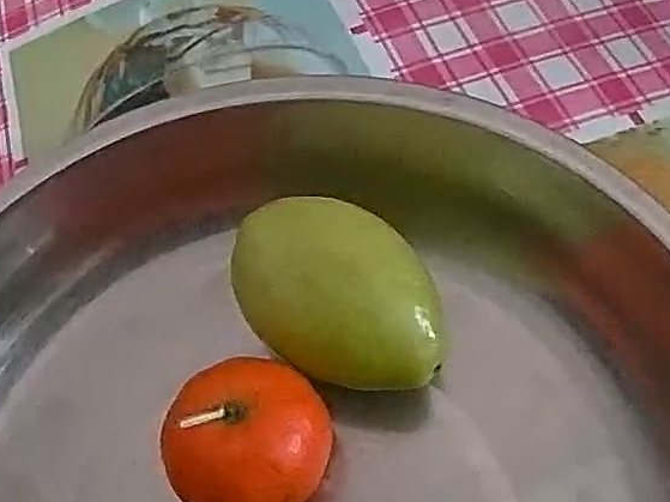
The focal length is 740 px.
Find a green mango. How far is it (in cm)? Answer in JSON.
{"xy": [333, 290], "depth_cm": 15.3}
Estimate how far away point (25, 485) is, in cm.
18.5
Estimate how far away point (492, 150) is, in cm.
16.2
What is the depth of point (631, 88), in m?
0.193
